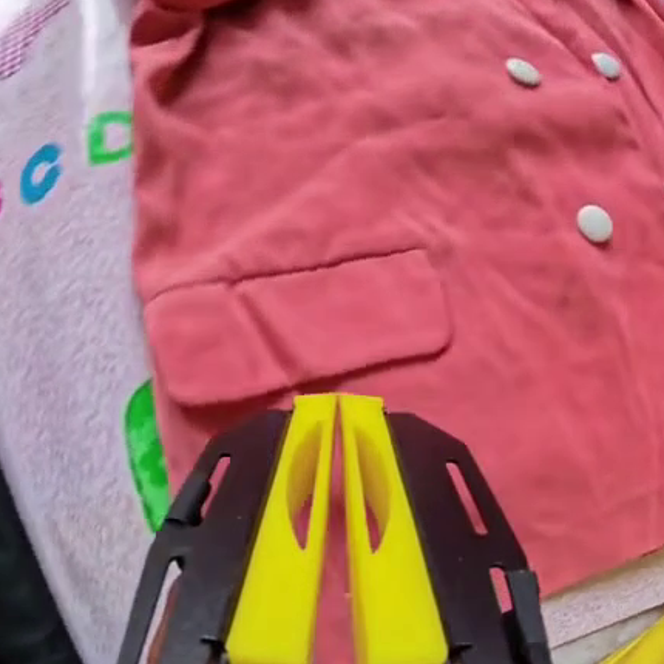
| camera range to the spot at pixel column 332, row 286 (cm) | 24.8 |
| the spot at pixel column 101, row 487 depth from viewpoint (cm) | 22.6 |
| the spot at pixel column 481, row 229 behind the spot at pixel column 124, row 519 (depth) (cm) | 4.4 |
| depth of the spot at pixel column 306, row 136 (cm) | 26.7 |
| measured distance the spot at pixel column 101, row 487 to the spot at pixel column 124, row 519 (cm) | 2.4 |
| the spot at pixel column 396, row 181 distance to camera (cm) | 26.6 |
